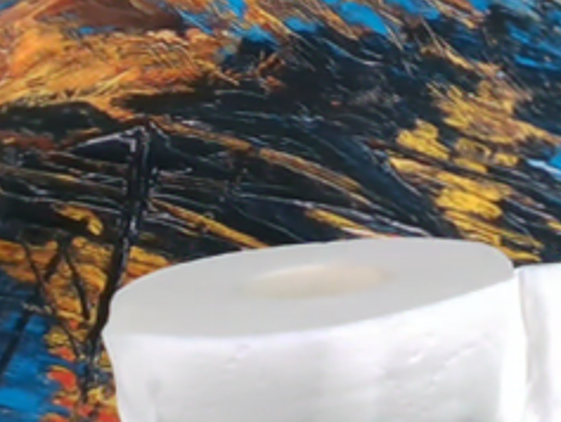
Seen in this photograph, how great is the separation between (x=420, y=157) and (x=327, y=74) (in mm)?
47

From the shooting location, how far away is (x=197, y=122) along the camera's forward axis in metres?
0.40

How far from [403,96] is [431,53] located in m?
0.02

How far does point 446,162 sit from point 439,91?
27 mm

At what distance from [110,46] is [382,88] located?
0.337 ft

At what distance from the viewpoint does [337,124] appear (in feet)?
1.31

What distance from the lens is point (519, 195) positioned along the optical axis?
0.40 m

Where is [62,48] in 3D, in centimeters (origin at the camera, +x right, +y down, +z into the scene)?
(-8.0, -6.0, 39.7)

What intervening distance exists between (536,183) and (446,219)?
0.122 feet

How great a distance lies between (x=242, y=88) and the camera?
1.309 feet

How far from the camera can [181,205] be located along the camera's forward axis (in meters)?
0.40

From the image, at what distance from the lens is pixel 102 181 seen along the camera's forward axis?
399 millimetres

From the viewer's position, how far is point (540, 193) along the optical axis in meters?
0.40

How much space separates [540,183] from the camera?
0.40 metres

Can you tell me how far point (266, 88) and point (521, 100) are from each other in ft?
0.32

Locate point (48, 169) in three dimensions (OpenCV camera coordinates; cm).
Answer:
(-8.5, -1.5, 39.7)

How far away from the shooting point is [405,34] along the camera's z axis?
15.77 inches

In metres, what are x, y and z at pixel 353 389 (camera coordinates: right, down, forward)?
(0.014, 0.035, 0.208)
